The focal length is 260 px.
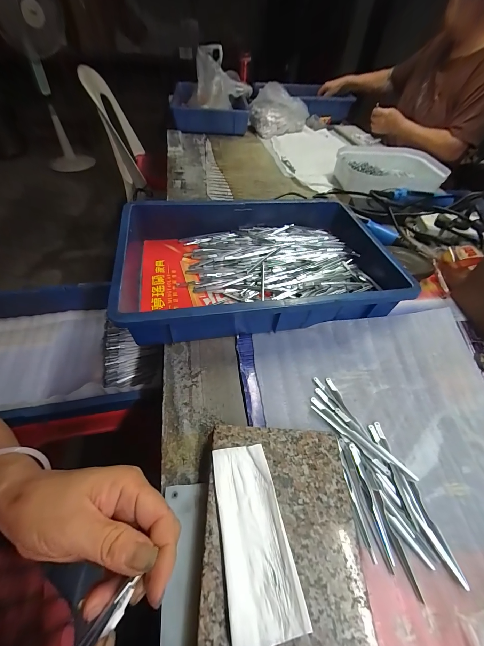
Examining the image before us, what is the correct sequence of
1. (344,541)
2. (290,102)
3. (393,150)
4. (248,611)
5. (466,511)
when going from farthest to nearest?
1. (290,102)
2. (393,150)
3. (466,511)
4. (344,541)
5. (248,611)

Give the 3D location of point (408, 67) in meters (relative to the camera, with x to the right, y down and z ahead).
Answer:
(0.678, -1.040, 1.084)

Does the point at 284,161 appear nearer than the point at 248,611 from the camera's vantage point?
No

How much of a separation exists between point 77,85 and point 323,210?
2.185m

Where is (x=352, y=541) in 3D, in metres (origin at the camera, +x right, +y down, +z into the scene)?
(0.097, 0.191, 0.224)

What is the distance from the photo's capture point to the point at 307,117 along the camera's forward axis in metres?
1.131

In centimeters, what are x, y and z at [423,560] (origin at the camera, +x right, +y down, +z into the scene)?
(17.0, 22.3, 24.1)

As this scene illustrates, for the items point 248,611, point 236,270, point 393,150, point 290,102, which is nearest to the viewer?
point 248,611

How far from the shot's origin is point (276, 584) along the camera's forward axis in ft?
0.649

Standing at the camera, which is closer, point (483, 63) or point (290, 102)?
point (483, 63)

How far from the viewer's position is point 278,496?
0.241 metres

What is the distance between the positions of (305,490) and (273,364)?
0.159 metres

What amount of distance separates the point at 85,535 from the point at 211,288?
0.345 meters

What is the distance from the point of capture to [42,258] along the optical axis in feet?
5.505

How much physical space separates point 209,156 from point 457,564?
1051 millimetres

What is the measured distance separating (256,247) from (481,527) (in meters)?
0.480

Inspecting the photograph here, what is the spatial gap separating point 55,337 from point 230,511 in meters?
0.533

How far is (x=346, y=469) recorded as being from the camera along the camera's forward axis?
282 millimetres

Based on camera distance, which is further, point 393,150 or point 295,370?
point 393,150

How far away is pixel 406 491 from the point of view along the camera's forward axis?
10.77 inches

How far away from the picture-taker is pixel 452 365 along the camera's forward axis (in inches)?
14.51

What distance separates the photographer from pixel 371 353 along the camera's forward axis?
0.390m

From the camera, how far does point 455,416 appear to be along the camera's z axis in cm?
33.4
